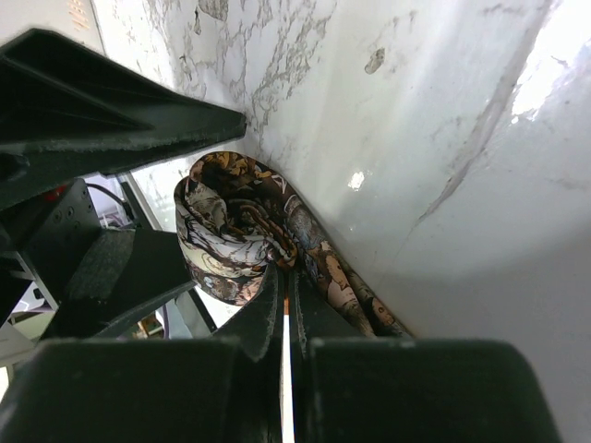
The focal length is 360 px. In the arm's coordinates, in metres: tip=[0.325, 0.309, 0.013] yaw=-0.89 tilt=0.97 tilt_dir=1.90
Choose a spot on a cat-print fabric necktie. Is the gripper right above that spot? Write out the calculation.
Cat-print fabric necktie: at (243, 221)
Where the gripper would land: (303, 265)
Offset right in the picture ≈ -0.015 m
Offset up in the picture ≈ 0.021 m
Picture right, in the arm's axes = (cos(yaw), sin(yaw)) = (cos(-0.89), sin(-0.89)) = (0.629, -0.777)
Picture up, in the arm's axes = (-sin(yaw), cos(yaw)) = (0.777, 0.629)
Move = offset right × picture right + offset up × picture up = -0.015 × (0.629, -0.777) + 0.021 × (0.777, 0.629) = (0.007, 0.025) m
Goal = tip + move = (0.325, 0.309) + (0.007, 0.025) = (0.332, 0.334) m
Distance to move = √(0.007² + 0.025²) = 0.026 m
Lined up (within 0.02 m)? 0.026 ≥ 0.02, so no
